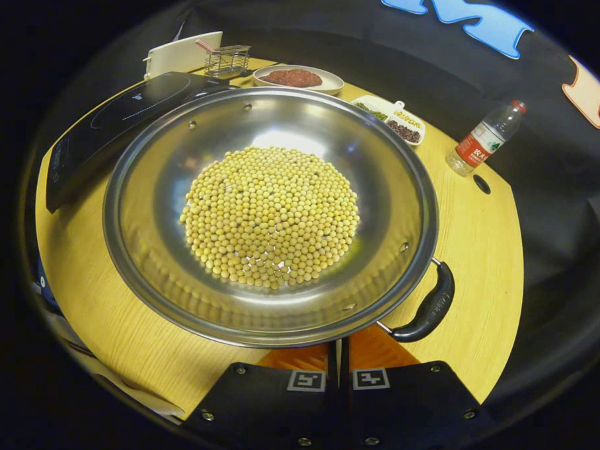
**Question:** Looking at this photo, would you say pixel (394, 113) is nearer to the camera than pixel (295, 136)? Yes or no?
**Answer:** no

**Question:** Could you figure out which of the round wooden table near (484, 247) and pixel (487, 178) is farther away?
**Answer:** pixel (487, 178)

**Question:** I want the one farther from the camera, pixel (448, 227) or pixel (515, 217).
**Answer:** pixel (515, 217)

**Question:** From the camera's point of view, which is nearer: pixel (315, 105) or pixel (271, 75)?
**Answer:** pixel (315, 105)

